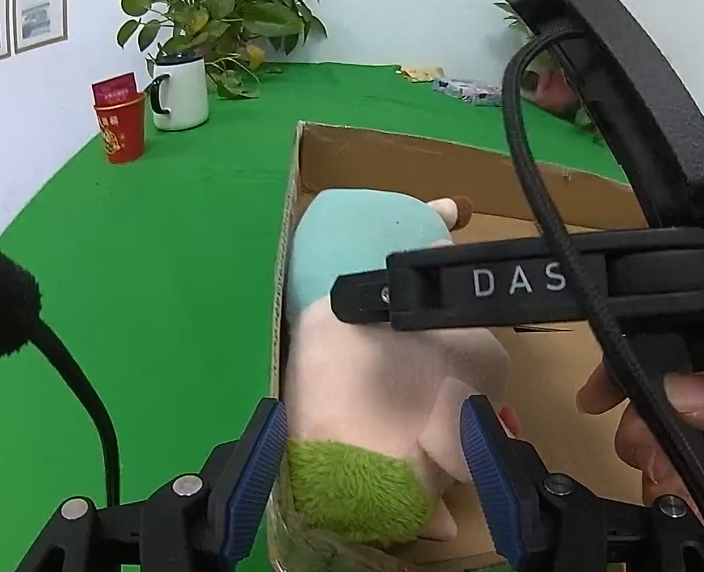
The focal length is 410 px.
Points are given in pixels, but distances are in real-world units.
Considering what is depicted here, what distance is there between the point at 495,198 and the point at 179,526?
40.9 centimetres

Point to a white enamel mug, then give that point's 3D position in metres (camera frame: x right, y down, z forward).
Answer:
(181, 92), at (-0.250, -0.281, 0.508)

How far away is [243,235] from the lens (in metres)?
0.36

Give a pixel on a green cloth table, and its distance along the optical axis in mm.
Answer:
(141,251), 325 mm

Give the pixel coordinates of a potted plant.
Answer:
[221, 0]

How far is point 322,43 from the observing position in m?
0.99

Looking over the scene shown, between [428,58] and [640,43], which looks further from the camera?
[428,58]

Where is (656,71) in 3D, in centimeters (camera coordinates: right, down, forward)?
(9.0, -6.6, 8.4)

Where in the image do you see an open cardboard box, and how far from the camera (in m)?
(439, 159), 0.368 m

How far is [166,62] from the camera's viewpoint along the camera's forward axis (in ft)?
1.60

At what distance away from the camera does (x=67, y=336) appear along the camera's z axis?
24.5 centimetres

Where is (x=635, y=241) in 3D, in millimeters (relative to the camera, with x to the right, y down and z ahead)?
(70, -12, 83)

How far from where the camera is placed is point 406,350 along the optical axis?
145mm

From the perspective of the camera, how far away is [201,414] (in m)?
0.22

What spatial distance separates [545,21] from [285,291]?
0.16 m

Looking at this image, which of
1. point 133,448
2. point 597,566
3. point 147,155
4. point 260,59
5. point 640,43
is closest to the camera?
point 597,566

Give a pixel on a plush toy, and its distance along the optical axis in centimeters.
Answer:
[373,364], 14.2 centimeters

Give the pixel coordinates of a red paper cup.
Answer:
(121, 129)

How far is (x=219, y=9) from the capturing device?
0.67 metres

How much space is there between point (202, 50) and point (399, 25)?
1.837ft

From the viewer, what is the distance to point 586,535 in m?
0.06

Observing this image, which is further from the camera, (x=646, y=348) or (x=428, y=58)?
(x=428, y=58)

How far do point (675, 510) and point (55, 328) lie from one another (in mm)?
351
